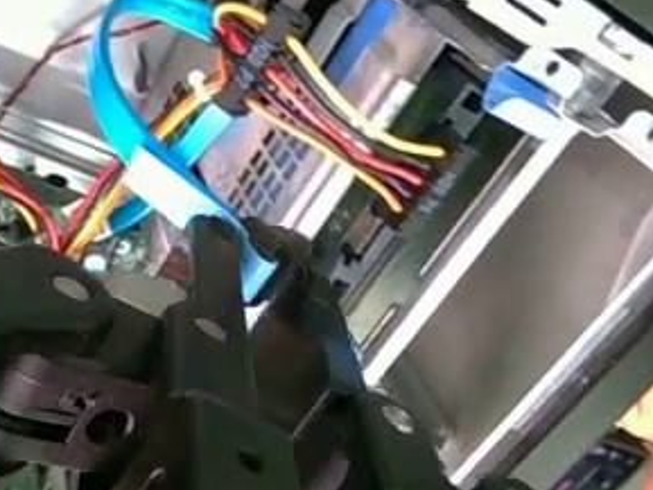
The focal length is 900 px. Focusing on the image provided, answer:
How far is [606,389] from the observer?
9.75 inches

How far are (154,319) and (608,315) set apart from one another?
0.153 metres

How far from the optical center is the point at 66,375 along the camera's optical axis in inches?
4.17

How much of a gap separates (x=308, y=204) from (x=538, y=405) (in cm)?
8.7

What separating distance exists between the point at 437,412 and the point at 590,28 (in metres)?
0.153

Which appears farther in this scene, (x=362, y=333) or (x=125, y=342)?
(x=362, y=333)

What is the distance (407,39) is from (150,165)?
0.085 metres

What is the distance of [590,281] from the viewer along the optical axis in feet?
0.897

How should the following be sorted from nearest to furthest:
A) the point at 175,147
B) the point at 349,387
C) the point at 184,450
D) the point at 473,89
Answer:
1. the point at 184,450
2. the point at 349,387
3. the point at 473,89
4. the point at 175,147

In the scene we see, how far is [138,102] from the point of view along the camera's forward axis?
33.9 centimetres

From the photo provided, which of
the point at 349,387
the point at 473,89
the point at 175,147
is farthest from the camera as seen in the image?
the point at 175,147

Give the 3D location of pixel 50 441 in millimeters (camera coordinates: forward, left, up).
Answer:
(107, 35, -25)

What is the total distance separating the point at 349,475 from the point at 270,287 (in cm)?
4.8

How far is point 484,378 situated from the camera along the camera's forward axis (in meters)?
0.295

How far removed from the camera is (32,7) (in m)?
0.313

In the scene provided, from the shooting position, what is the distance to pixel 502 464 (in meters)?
0.257

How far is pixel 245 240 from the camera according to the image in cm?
15.8

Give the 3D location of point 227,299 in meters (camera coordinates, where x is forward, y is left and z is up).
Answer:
(0.133, 0.015, -0.008)

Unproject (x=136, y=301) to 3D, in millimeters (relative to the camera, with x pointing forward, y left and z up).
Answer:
(125, 27, -8)

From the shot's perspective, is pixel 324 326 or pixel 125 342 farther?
pixel 324 326

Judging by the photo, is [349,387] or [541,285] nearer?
[349,387]

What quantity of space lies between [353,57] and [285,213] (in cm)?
4.4

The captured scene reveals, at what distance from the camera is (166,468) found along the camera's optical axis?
9.1 centimetres
